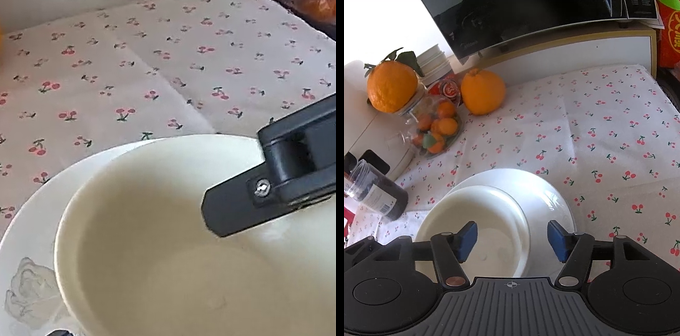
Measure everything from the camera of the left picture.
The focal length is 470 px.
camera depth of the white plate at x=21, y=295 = 19 centimeters
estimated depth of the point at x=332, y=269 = 15 centimeters
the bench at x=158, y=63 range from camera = 41 centimeters
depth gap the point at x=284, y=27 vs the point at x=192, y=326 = 32 centimeters
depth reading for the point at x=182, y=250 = 18 centimeters
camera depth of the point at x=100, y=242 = 16 centimeters
